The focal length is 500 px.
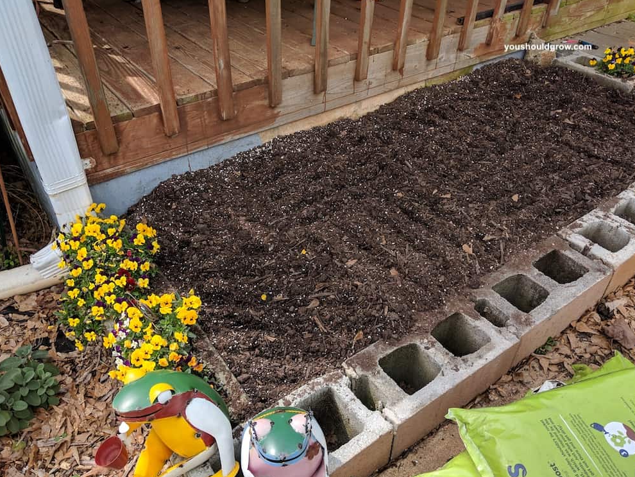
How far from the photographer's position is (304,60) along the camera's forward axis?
3.61 m

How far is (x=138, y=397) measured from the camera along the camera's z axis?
5.25 ft

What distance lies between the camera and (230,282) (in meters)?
2.69

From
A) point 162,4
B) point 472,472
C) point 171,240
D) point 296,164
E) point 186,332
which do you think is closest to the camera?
point 472,472

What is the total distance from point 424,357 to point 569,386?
2.12 ft

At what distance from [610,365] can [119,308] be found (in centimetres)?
232

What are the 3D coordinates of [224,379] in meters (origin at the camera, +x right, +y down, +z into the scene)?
(-0.42, 0.63, 2.22)

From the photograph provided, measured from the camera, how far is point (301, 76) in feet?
11.5

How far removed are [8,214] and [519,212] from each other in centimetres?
305

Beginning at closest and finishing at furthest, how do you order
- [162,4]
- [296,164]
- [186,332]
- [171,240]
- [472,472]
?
[472,472] → [186,332] → [171,240] → [296,164] → [162,4]

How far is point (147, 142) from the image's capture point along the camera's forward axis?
9.94ft

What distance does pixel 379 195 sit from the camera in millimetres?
3279

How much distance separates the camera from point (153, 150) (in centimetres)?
308

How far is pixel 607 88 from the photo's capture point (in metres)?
4.55

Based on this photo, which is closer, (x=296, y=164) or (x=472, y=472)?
(x=472, y=472)

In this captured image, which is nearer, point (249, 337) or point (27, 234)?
point (249, 337)

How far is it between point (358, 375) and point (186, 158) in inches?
74.2

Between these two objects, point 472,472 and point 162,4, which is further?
point 162,4

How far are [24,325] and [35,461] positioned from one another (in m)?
0.83

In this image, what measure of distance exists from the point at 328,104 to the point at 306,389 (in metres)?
2.38

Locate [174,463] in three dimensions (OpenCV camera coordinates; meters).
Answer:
(-0.58, 0.91, 2.02)

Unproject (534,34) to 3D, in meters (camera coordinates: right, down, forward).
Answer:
(2.22, -2.09, 5.07)

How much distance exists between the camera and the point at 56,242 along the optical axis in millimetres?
2682
